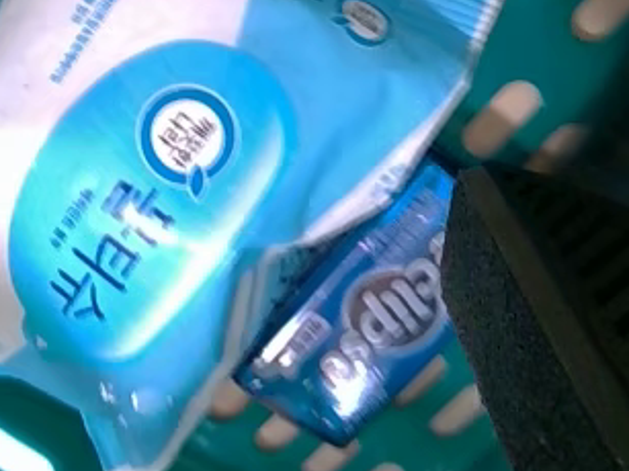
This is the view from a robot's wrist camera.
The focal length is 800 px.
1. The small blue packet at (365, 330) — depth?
20.2 cm
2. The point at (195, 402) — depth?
18.6 cm
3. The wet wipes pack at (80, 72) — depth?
14.9 cm
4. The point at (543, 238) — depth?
10.2 cm
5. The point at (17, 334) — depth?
17.7 cm
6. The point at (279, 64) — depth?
15.2 cm
